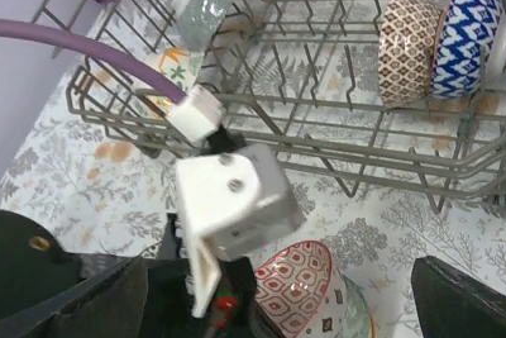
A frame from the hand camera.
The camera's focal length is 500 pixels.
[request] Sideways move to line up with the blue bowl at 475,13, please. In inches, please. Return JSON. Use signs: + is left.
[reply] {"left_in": -6.3}
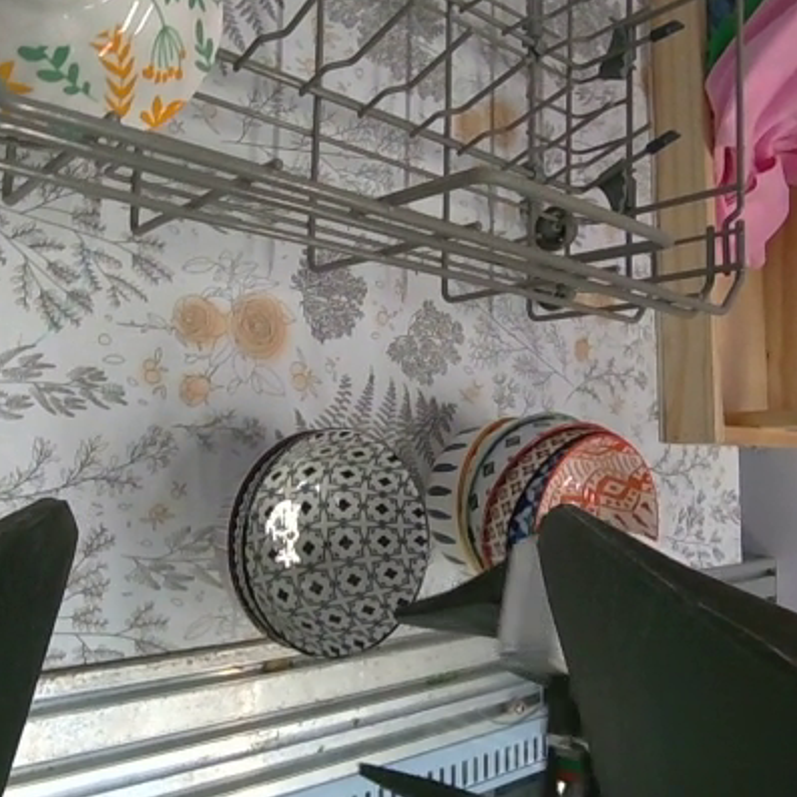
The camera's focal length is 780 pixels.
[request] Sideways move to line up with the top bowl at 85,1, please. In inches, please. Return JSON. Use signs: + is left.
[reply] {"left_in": 3.2}
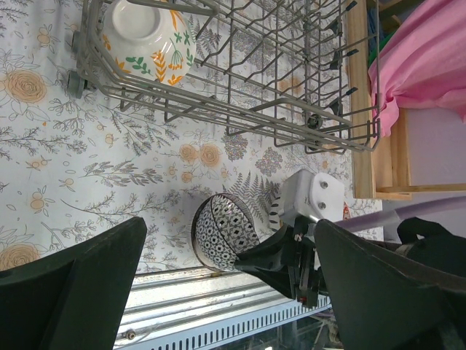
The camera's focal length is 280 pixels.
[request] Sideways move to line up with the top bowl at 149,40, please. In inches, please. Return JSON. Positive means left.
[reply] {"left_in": 3.4}
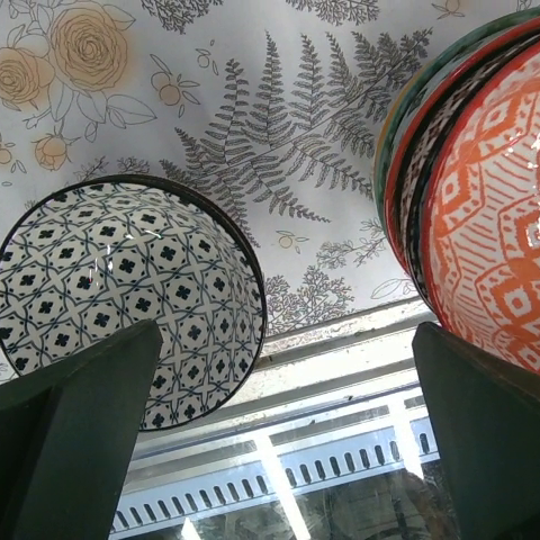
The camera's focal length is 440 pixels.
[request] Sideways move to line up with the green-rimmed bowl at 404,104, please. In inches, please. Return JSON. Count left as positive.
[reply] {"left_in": -1.8}
